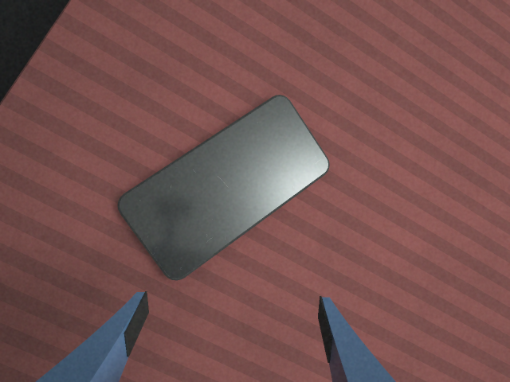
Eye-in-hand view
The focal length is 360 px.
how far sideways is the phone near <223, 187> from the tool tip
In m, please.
left 0.017 m
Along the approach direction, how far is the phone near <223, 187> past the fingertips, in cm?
about 13.1 cm
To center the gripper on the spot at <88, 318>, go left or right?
left
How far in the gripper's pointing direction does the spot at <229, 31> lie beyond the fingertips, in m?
about 0.187 m
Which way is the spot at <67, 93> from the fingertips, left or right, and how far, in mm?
left 130 mm
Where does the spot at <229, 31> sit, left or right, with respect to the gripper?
left
